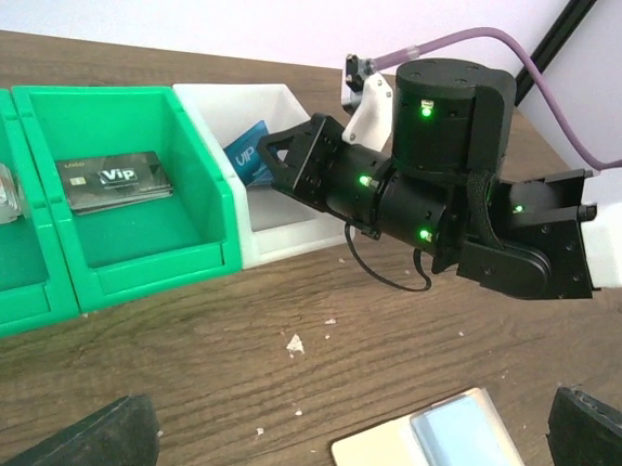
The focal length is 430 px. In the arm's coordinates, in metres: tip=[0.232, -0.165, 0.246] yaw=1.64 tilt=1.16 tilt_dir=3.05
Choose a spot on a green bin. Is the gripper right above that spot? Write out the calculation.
Green bin: pixel (143, 230)
Where the gripper would land: below the picture
Error right in the picture ≈ -0.114 m
Error up in the picture ≈ 0.231 m
Picture right, in the arm's axes = (cos(yaw), sin(yaw)) = (cos(1.64), sin(1.64)) = (-0.069, 0.998)
Picture up, in the arm's axes = (-sin(yaw), cos(yaw)) = (-0.998, -0.069)
Move = error right · picture right + error up · picture up = -0.114 · (-0.069, 0.998) + 0.231 · (-0.998, -0.069) = (-0.223, -0.130) m
Goal = tip + move = (0.232, -0.165) + (-0.223, -0.130) = (0.009, -0.295) m
Length of the move = √((-0.223)² + (-0.130)²) = 0.258 m
Lined up (within 0.02 m)? 0.258 ≥ 0.02, so no
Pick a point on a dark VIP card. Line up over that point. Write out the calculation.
Dark VIP card: pixel (98, 183)
Where the gripper would land: below the picture
Error right in the picture ≈ -0.163 m
Error up in the picture ≈ 0.266 m
Picture right, in the arm's axes = (cos(yaw), sin(yaw)) = (cos(1.64), sin(1.64)) = (-0.069, 0.998)
Picture up, in the arm's axes = (-sin(yaw), cos(yaw)) = (-0.998, -0.069)
Move = error right · picture right + error up · picture up = -0.163 · (-0.069, 0.998) + 0.266 · (-0.998, -0.069) = (-0.254, -0.181) m
Goal = tip + move = (0.232, -0.165) + (-0.254, -0.181) = (-0.022, -0.346) m
Length of the move = √((-0.254)² + (-0.181)²) = 0.312 m
Lined up already (within 0.02 m)? 0.312 ≥ 0.02, so no
